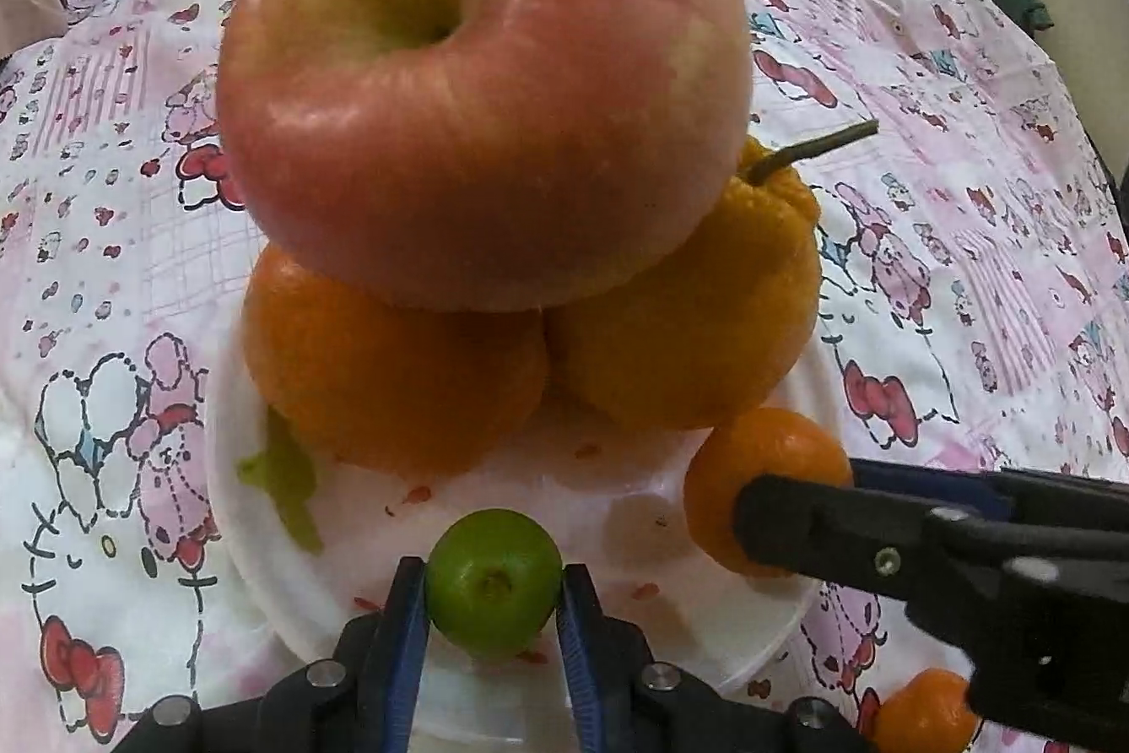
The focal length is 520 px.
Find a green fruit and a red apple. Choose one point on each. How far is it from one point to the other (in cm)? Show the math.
Green fruit: at (494, 572), depth ≈ 10.6 cm
Red apple: at (489, 107), depth ≈ 4.5 cm
Difference across the image ≈ 6.1 cm
Depth difference = 10.6 - 4.5 = 6.1 cm
Total distance = sqrt(difference across the image^2 + depth difference^2) = sqrt(6.1^2 + 6.1^2) = 8.6 cm
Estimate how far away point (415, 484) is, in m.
0.156
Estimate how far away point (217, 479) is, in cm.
12.7
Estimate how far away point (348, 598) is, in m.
0.131
